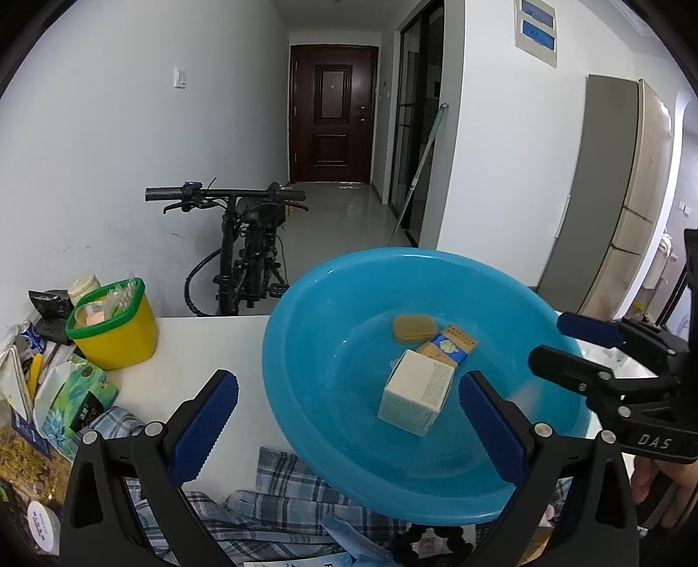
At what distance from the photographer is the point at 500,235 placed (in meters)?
1.45

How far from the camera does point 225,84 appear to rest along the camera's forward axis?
1079mm

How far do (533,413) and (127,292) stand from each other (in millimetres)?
520

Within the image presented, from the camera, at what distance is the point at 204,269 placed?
1229 millimetres

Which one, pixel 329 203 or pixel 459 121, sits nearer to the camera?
pixel 459 121

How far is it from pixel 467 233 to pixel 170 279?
5.076 feet

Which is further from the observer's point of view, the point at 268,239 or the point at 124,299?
the point at 268,239

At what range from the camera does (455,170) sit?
4.008ft

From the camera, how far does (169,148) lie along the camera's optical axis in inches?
29.99

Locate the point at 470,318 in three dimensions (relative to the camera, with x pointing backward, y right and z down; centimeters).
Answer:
(-36.2, 17.9, 3.5)

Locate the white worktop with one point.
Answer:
[210,349]

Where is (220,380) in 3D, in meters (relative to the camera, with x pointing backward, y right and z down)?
(-0.093, -0.050, 0.034)

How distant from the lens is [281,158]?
3.02 meters

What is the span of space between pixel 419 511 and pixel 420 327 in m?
0.27

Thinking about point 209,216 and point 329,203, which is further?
point 329,203

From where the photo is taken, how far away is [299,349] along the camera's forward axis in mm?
258

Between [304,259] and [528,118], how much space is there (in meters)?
1.84

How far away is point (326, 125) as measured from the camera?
10.676ft
